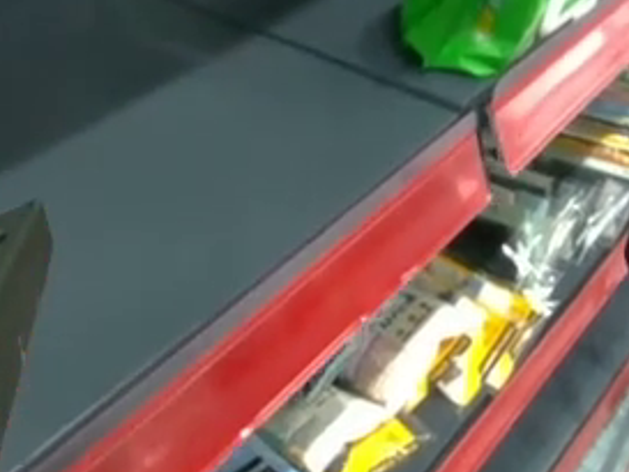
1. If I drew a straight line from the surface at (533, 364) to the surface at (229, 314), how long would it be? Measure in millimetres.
around 565 millimetres
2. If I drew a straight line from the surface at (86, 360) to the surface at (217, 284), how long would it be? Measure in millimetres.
around 55 millimetres
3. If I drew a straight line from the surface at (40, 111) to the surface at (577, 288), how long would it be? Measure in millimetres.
around 626 millimetres
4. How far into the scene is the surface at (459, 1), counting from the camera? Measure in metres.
around 0.373 metres
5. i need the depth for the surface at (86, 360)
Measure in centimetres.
around 25.1 centimetres
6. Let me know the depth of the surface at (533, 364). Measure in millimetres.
around 765 millimetres
